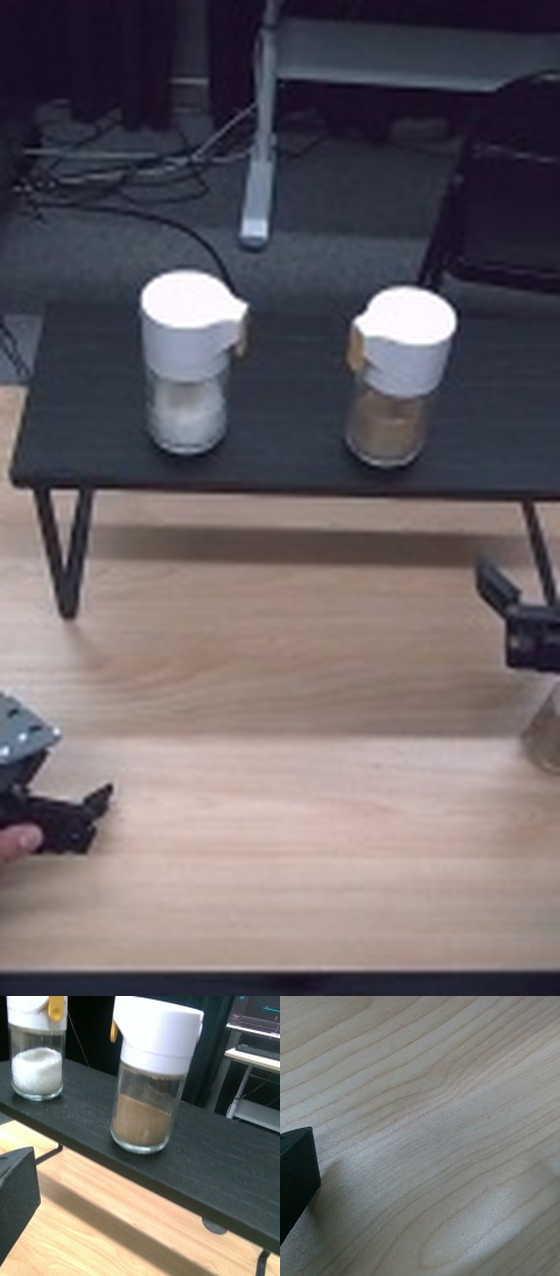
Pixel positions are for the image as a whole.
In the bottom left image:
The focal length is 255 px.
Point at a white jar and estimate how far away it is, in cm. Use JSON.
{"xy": [36, 1060], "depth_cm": 26.4}
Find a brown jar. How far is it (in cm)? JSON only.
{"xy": [149, 1106], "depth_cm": 19.8}
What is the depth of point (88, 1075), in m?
0.368
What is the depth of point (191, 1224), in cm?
42.6
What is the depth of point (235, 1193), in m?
0.193
